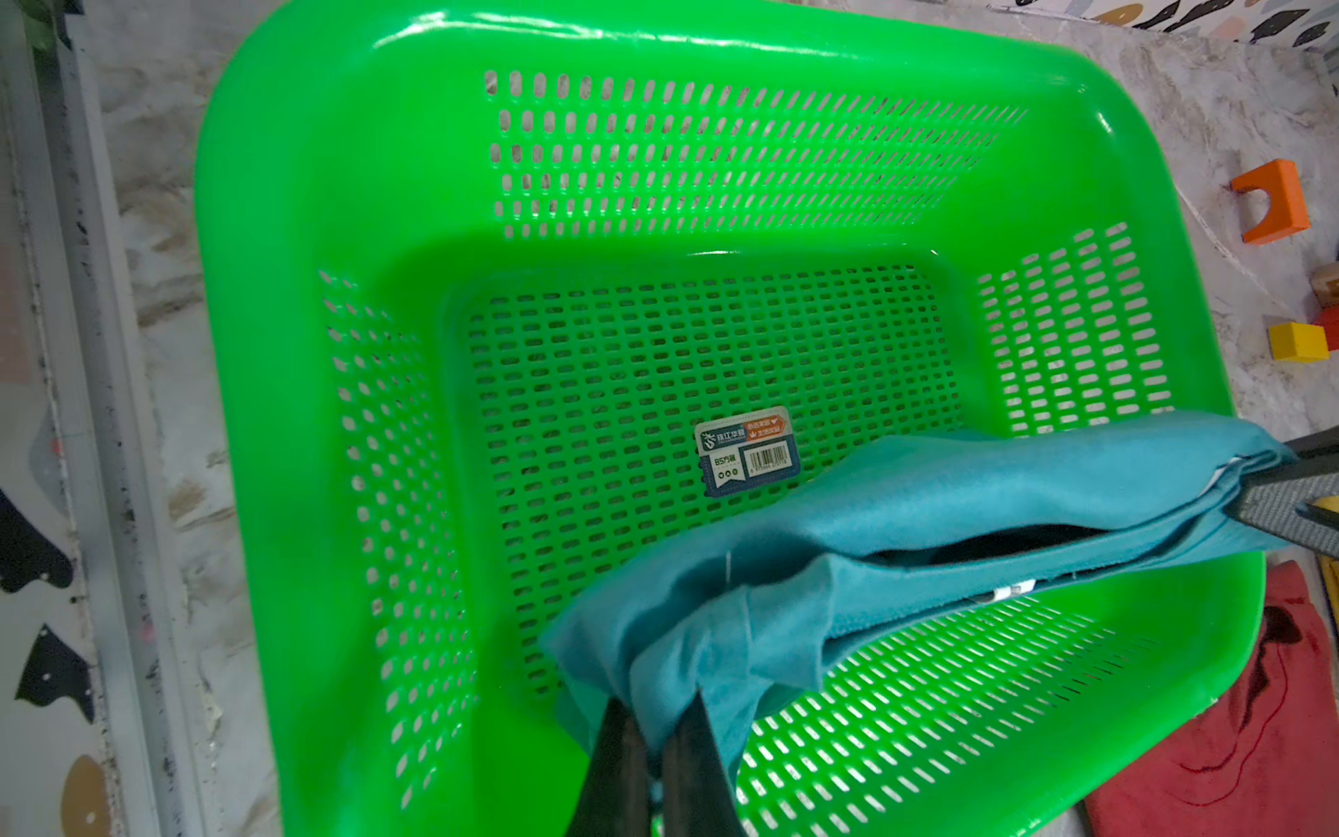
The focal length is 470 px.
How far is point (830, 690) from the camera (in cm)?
19.5
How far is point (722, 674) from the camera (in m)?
0.081
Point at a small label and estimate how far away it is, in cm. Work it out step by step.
Position in the image: (746, 446)
Opposite edges: (739, 415), (755, 486)
Apparent size = √((755 - 739)² + (486 - 415)²) = 73 px
Real size ≈ 3.4 cm
Depth = focal length × real size / apparent size = 470 × 3.4 / 73 = 21.9 cm
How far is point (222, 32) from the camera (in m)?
0.191
